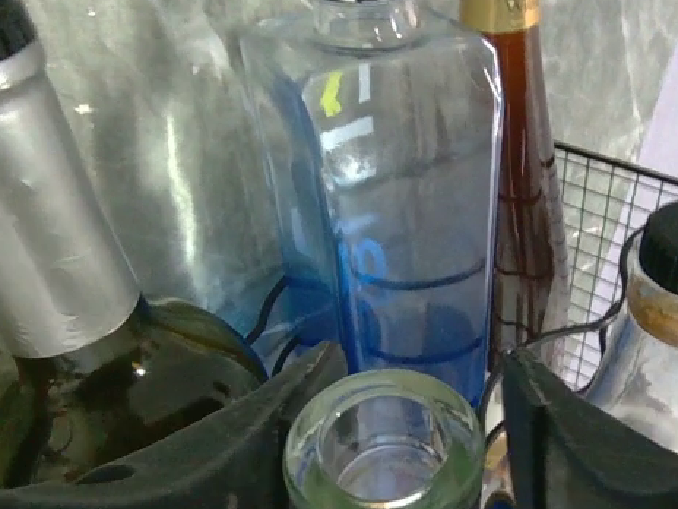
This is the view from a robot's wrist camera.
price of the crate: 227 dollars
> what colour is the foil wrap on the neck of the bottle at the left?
it's silver.
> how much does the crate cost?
the crate costs 227 dollars.
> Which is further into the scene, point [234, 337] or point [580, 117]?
point [580, 117]
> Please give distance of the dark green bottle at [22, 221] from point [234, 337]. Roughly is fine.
7 cm
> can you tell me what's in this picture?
several glass bottles stand close together in front of a shiny grey surface, with dark gripper fingers around a clear glass rim at the bottom and some wire mesh on the right.
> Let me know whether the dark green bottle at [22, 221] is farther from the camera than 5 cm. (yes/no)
yes
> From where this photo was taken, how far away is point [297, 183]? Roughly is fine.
19 cm
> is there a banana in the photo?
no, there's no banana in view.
